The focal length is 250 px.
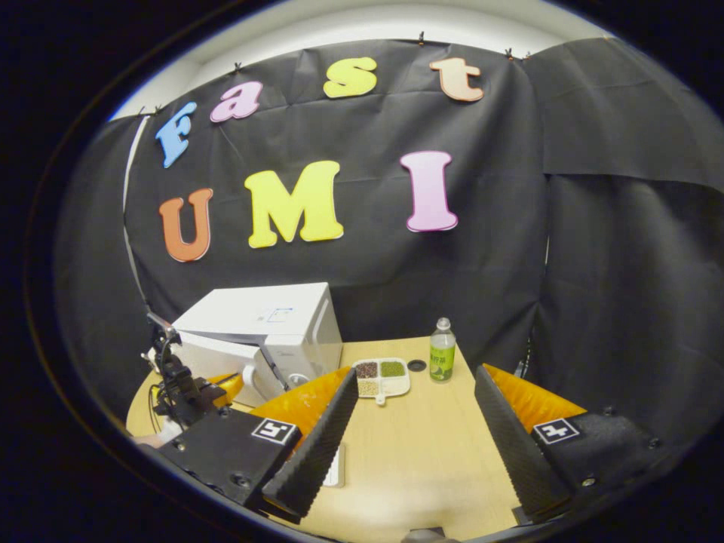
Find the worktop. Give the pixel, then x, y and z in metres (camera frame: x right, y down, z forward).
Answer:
[421,452], at (0.097, 0.415, 0.348)

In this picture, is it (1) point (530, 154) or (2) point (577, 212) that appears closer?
(2) point (577, 212)

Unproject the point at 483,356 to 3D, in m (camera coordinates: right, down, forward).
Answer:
(0.512, 0.421, 0.888)

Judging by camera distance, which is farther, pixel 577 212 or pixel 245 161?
pixel 245 161

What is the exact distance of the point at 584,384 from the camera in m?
0.44

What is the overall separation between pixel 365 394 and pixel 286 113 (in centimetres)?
104.4

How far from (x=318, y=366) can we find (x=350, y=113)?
0.86 m

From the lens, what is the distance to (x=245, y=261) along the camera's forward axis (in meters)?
0.85

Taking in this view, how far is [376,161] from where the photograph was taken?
71.6cm

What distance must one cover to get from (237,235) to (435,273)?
0.74 metres

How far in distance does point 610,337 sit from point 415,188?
2.605ft

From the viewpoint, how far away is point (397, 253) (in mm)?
779

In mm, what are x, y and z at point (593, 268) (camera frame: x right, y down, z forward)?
(636, -18, 442)

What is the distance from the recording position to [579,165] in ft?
1.36

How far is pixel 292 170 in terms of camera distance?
0.75m

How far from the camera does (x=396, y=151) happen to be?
0.69 metres

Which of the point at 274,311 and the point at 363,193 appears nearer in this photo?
the point at 274,311

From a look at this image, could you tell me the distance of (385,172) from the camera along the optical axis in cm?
72.2
